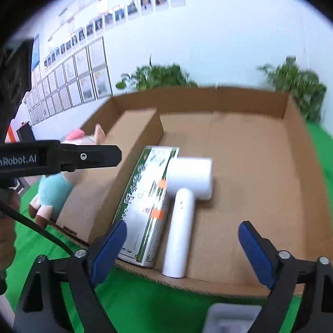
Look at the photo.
Question: distance from camera to the carton located at (x=144, y=202)? Round it. Write numbers in words.
Answer: Eight inches

Question: distance from camera to the point at (x=166, y=67)? Round it. Write numbers in words.
Answer: Thirty-eight inches

Question: distance from camera to the point at (x=279, y=254)? Round it. Write numbers in words.
Answer: Two inches

Question: distance from camera to the point at (x=71, y=106)? Round it. Write numbers in words.
Answer: Sixty-one inches

